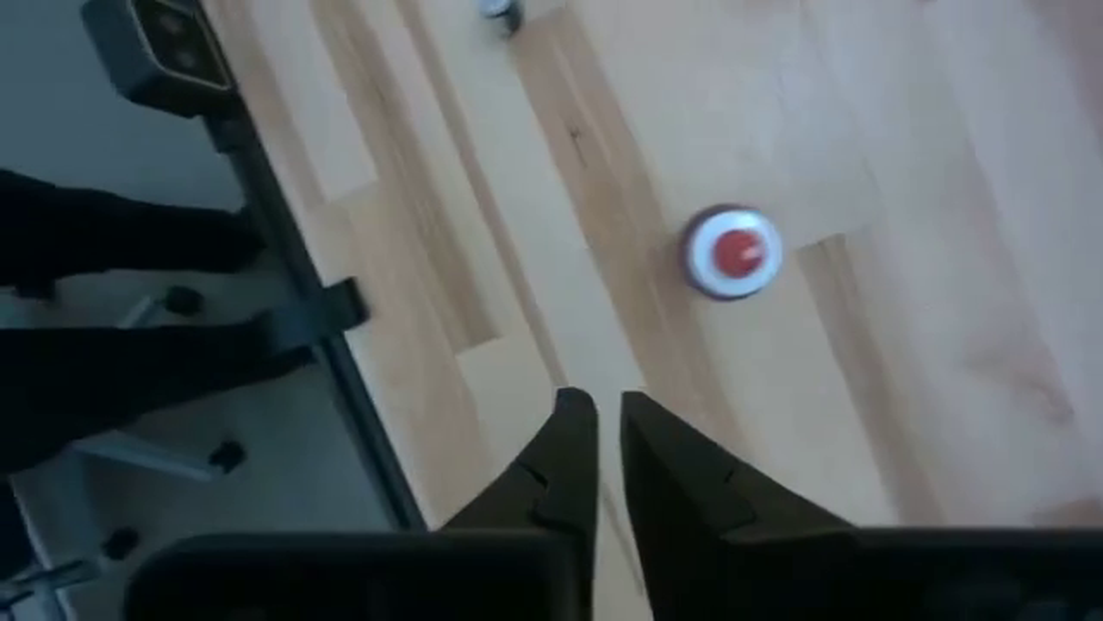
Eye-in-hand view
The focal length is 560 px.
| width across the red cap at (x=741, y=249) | 1.5 centimeters |
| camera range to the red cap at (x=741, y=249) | 17.4 centimeters |
